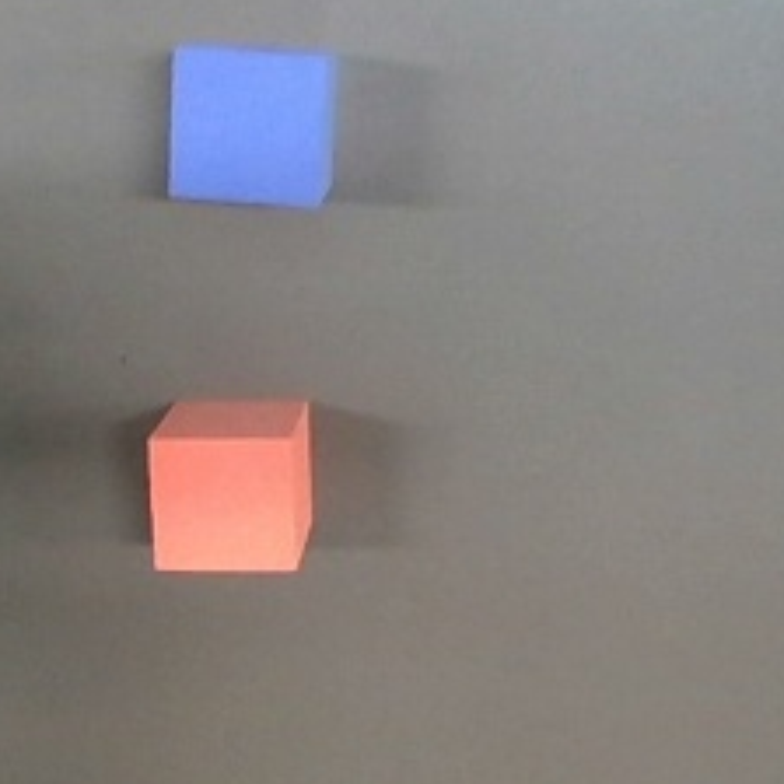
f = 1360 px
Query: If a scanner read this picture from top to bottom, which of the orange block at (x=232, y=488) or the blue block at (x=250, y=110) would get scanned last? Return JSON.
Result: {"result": "the orange block"}
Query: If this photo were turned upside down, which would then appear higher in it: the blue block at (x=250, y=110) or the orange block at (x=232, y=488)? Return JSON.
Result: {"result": "the orange block"}
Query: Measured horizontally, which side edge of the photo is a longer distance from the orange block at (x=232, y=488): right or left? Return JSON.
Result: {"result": "right"}
